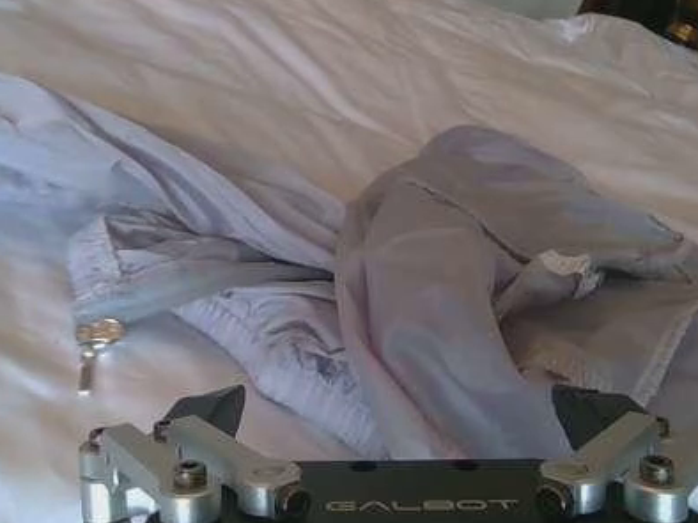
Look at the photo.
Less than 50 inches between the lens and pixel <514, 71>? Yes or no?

Yes.

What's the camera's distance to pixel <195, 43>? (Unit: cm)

64.8

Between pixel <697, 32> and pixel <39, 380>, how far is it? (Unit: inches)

111.4

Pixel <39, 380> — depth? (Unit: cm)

26.8

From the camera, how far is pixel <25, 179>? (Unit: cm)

33.7

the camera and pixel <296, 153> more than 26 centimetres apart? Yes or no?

Yes.

